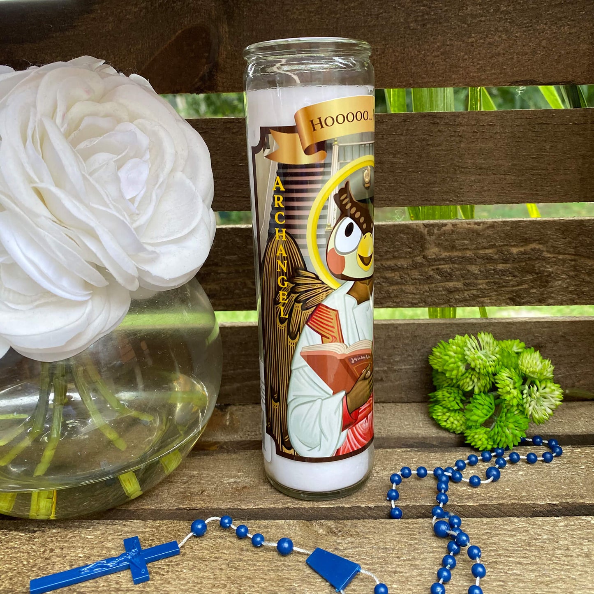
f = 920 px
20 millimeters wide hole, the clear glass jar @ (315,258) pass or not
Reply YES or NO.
NO
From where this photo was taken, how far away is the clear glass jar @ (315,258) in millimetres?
approximately 398 millimeters
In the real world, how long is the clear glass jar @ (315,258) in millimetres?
approximately 200 millimeters
